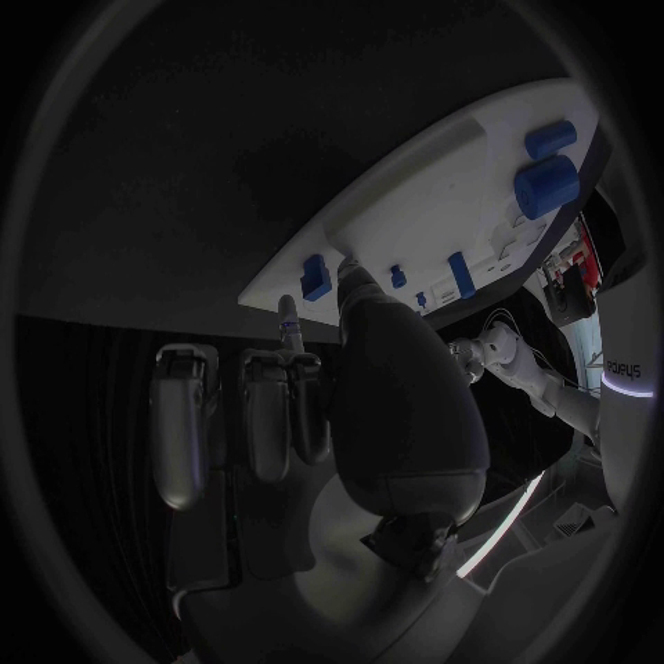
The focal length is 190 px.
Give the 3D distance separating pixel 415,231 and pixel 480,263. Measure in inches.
approx 7.8 inches
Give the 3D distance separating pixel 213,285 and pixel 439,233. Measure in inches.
approx 7.9 inches
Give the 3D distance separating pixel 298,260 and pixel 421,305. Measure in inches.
approx 8.8 inches
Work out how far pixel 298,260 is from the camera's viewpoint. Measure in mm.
Roughly 146 millimetres.
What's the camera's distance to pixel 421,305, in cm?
Somewhere near 28.2 centimetres.
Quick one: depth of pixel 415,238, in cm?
About 12.9 centimetres.
